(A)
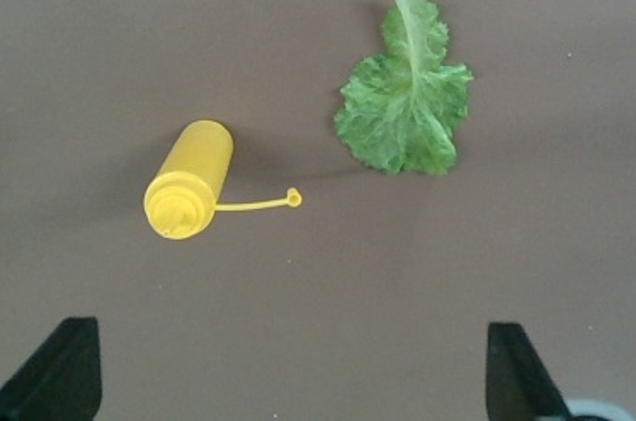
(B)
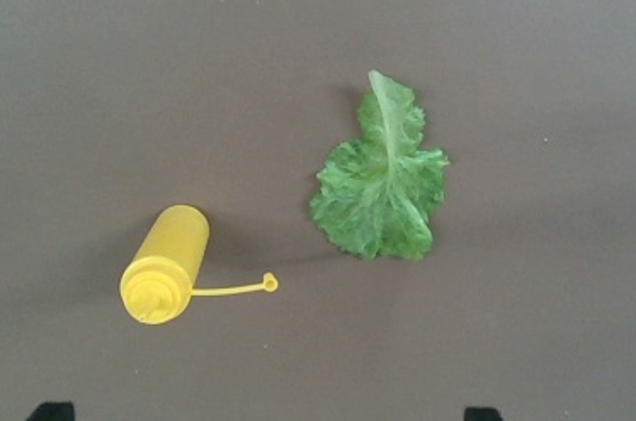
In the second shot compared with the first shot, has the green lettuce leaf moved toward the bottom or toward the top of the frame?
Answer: toward the bottom
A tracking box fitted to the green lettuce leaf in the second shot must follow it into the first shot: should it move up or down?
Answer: up
